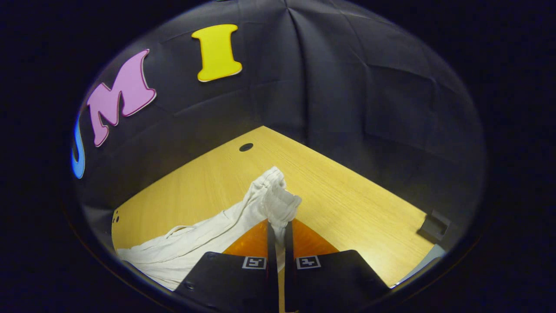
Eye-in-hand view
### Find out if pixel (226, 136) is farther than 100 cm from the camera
No.

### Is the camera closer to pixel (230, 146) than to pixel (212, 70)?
No.

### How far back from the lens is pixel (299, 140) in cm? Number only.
71.6

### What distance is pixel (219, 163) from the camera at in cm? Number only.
44.5

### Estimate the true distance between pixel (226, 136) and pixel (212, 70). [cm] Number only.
30.5

